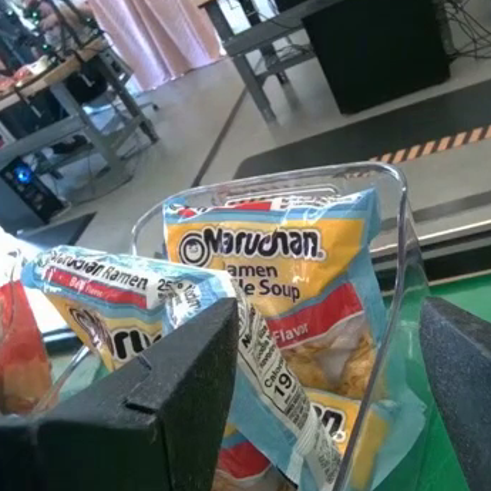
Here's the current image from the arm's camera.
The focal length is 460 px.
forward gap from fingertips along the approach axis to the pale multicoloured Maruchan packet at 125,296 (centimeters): 3.8
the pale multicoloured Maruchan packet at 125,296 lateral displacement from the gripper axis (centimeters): 6.6 to the left
